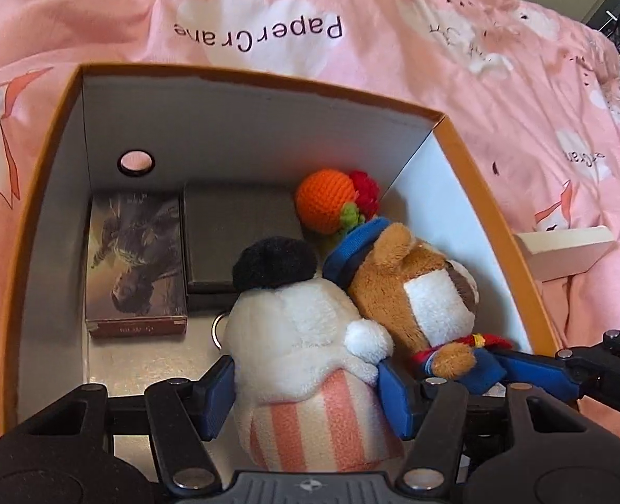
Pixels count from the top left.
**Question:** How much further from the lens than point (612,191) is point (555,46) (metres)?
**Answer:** 0.27 m

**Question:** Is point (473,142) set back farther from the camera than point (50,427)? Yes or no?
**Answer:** yes

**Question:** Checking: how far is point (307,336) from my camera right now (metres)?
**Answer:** 0.14 m

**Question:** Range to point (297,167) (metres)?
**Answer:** 0.24 m

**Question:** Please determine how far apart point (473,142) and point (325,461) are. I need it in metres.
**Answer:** 0.34 m

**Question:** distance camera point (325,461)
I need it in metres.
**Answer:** 0.12 m

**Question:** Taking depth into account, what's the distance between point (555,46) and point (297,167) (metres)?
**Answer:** 0.91 m

